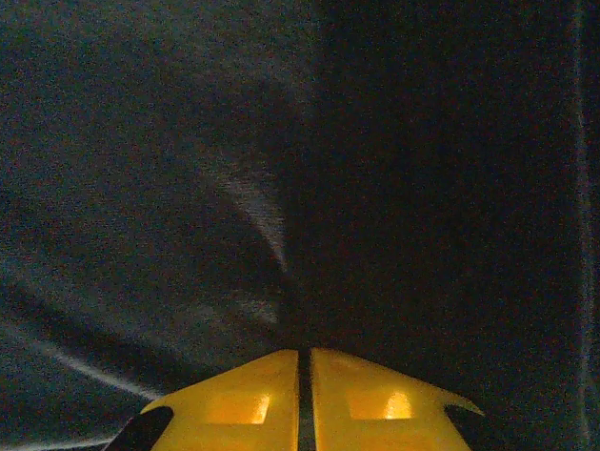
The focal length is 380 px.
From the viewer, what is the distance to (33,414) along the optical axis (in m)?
0.106

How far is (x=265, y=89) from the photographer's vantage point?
0.081 m

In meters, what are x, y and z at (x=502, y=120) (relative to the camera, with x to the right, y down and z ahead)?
(0.042, -0.022, 0.078)

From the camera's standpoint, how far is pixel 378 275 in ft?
0.270

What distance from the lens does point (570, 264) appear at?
0.081 m

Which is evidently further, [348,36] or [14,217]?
[14,217]

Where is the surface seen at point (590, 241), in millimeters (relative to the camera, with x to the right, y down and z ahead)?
(62, 3, 80)

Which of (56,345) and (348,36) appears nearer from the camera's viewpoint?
(348,36)

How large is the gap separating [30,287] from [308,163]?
0.263ft

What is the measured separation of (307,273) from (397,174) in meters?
0.029

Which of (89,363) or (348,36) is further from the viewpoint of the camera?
(89,363)

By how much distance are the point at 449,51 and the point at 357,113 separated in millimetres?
22

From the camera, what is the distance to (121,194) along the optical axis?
91 millimetres

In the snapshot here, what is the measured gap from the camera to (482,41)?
0.075 m

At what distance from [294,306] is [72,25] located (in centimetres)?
8.0

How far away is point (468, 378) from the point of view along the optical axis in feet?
0.285

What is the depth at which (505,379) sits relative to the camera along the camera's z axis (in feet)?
0.281

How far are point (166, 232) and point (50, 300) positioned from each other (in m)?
0.039

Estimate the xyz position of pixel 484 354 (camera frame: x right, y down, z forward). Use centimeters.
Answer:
(4.1, 2.9, 8.4)

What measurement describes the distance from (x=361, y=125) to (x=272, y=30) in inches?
1.06

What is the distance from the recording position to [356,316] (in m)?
0.086
